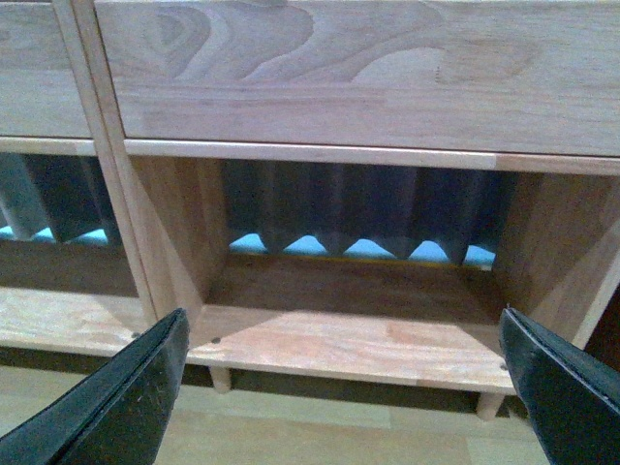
| closest between the surface at (x=211, y=108) and the surface at (x=32, y=341) | the surface at (x=211, y=108) |
| depth to the surface at (x=84, y=394) | 7 cm |
| the surface at (x=388, y=19) vs the surface at (x=195, y=306) nearer camera | the surface at (x=388, y=19) |
| viewer distance to the surface at (x=396, y=356) | 60 cm |
| camera-to-surface at (x=601, y=305) distance | 46 cm |
| 3D distance between the surface at (x=396, y=356) and the surface at (x=84, y=394) | 58 cm |
